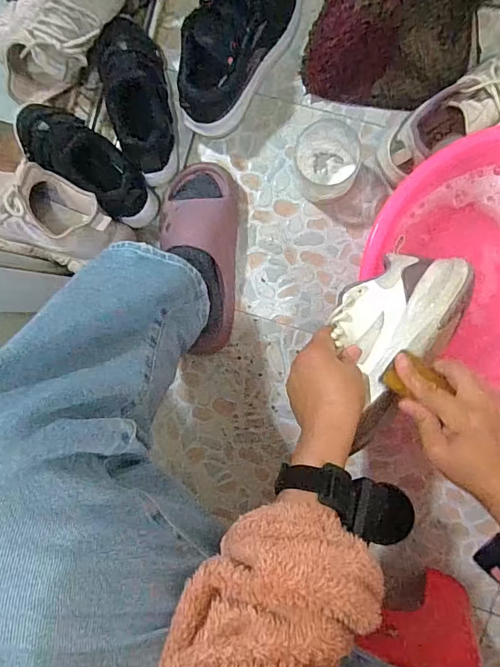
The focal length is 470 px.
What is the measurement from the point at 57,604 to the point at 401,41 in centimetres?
66.9

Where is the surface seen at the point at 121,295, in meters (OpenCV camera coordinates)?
(-0.122, -0.036, 0.444)

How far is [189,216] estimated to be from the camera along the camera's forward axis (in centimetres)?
59.9

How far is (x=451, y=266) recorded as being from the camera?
0.470 meters

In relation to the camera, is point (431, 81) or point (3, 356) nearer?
point (3, 356)

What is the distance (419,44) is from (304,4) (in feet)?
0.574

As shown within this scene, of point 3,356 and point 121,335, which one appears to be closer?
point 3,356

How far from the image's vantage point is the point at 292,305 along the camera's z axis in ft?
2.186

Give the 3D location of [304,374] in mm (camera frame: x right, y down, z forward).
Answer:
(52, 39, 441)

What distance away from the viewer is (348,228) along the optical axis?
652mm

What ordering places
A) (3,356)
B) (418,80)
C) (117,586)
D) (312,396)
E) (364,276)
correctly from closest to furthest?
1. (117,586)
2. (3,356)
3. (312,396)
4. (364,276)
5. (418,80)

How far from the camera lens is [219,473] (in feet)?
2.252

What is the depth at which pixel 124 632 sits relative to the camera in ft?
0.936

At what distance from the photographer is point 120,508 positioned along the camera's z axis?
309 millimetres

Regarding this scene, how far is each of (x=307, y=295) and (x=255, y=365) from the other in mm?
125

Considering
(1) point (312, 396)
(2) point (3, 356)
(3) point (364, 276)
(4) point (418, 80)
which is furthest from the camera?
(4) point (418, 80)

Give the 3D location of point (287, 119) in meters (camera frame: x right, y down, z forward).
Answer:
(0.052, -0.300, 0.653)

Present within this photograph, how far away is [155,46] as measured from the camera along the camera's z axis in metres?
0.637

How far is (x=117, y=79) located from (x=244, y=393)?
1.476ft

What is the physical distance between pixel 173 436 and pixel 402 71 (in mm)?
588

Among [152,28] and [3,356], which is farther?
[152,28]

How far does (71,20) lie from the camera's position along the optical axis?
570 millimetres

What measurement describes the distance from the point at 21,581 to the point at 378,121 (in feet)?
2.123
